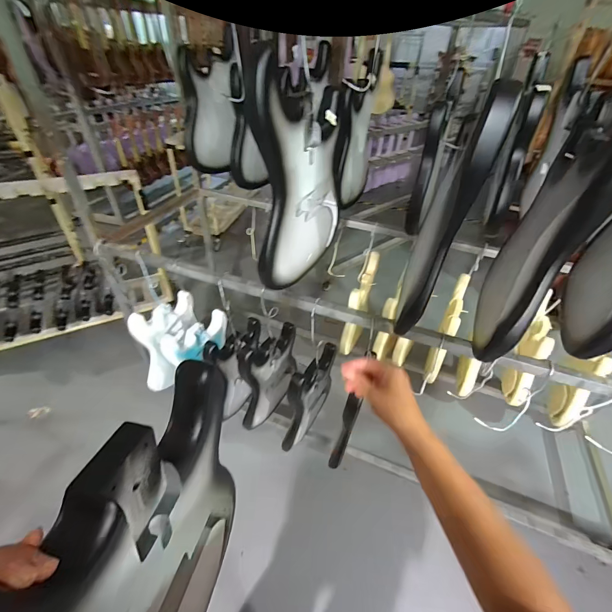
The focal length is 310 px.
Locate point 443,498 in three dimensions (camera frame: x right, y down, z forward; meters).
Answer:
(0.153, 0.214, 0.350)

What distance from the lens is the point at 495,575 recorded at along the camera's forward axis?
0.997 feet

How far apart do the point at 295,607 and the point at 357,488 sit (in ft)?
1.31

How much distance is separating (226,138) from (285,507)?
1.43 meters

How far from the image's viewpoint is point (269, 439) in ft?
4.13

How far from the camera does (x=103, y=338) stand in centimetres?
175.3

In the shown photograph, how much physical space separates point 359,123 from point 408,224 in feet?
1.22

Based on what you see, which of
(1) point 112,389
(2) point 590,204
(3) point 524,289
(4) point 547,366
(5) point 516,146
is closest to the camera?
(2) point 590,204

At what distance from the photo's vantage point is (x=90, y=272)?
1618 millimetres

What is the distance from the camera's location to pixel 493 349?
23.41 inches

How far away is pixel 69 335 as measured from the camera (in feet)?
5.60

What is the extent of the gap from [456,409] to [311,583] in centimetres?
94.3

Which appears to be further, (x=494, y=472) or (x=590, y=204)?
(x=494, y=472)

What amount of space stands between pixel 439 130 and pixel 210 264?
1.23 meters

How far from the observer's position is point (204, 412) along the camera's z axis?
34.2 cm

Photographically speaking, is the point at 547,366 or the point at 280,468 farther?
the point at 280,468

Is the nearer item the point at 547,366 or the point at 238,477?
the point at 547,366

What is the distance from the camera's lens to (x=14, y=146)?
1.67m

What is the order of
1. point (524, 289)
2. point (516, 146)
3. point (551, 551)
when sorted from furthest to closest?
1. point (551, 551)
2. point (516, 146)
3. point (524, 289)

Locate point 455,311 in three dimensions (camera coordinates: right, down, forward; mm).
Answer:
(622, 21, 1304)

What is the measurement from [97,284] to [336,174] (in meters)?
1.39

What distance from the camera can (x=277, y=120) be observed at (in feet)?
1.71

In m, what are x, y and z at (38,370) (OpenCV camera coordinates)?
(-1.436, 0.347, 1.689)
